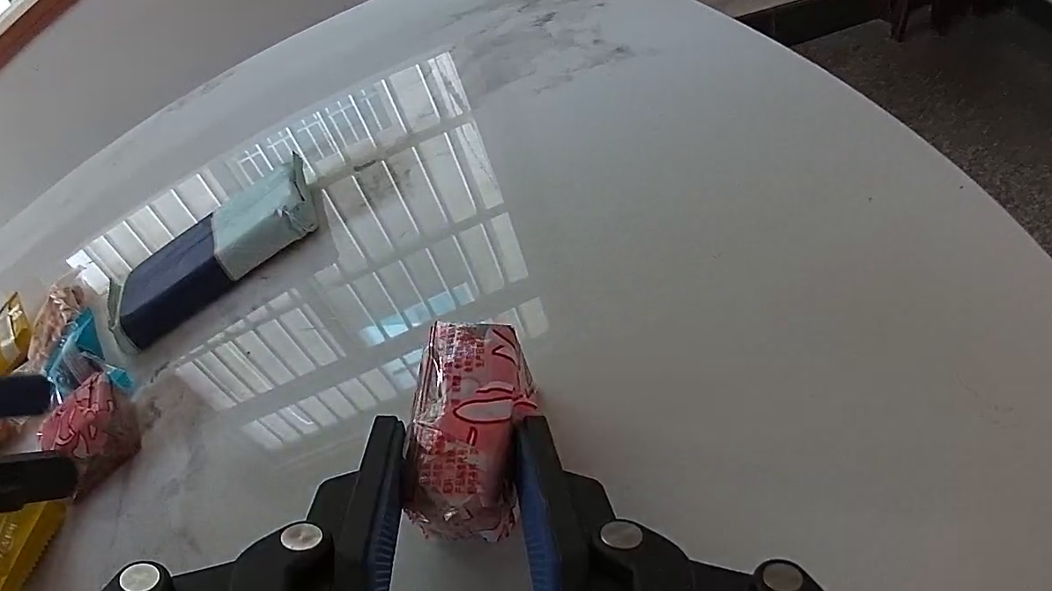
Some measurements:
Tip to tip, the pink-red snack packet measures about 4.9 centimetres.
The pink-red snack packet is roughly 2.2 centimetres across.
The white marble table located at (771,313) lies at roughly 13.6 centimetres from the camera.
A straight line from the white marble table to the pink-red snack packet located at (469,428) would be 9.4 centimetres long.
